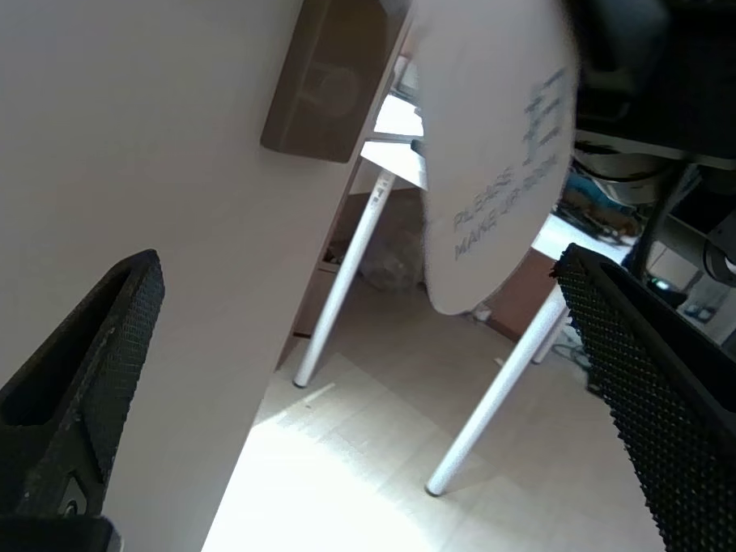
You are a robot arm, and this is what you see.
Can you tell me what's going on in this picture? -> It is a tilted view past two dark gripper fingers, with a pale panel on the left, a hanging white piece with printed words, and white-legged tables standing on a light floor.
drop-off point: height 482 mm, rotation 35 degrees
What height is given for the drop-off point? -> The drop-off point's height is given as 482 mm.
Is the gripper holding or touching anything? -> Nothing that can be clearly seen.
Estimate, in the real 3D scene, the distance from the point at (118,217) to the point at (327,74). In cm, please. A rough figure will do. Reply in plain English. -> A string stretched from the point at (118,217) to the point at (327,74) would measure 17 cm.
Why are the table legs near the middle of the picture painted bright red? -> The table legs are actually white, not red.
